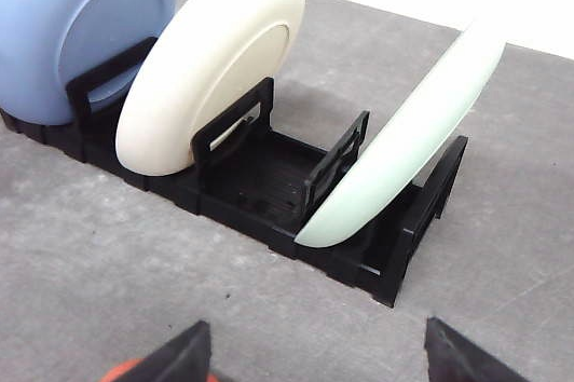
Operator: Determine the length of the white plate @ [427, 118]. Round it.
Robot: Around 6 inches, longest side.
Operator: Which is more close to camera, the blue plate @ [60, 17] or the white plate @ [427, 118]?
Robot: The white plate is closer to the camera.
